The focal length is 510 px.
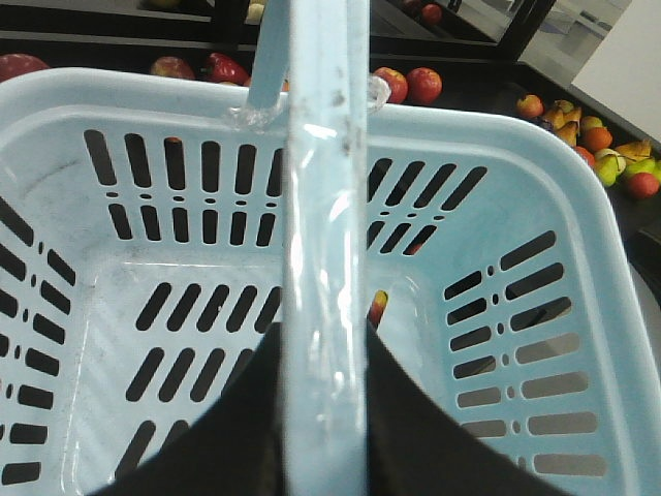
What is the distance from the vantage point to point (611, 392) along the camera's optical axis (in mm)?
207

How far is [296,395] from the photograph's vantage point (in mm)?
77

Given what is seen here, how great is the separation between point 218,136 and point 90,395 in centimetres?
16.2

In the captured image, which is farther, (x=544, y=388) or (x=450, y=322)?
(x=450, y=322)

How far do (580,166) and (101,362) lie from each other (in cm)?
26.7

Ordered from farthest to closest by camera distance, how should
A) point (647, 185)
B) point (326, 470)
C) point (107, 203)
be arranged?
point (647, 185) > point (107, 203) > point (326, 470)

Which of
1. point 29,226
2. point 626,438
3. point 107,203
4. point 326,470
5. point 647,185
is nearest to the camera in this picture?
point 326,470

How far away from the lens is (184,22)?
3.303 feet

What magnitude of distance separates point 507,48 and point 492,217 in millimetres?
1725

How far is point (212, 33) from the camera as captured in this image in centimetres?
101.6

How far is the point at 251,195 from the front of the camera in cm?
27.9

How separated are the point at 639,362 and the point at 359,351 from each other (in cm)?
17.1

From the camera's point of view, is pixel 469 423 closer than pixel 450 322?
Yes

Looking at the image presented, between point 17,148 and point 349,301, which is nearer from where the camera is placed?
point 349,301

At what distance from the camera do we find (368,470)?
0.238 ft

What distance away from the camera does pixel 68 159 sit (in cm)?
23.1

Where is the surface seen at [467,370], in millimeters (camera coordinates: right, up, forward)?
(87, -84, 300)

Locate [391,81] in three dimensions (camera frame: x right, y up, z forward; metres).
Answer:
(0.166, 0.331, 1.155)

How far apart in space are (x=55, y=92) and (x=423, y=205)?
0.635ft

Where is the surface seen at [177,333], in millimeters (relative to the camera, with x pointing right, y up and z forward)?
(-84, -63, 306)

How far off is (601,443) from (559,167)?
11.8cm

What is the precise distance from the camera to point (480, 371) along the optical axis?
0.961 feet

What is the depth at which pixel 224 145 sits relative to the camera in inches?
9.24
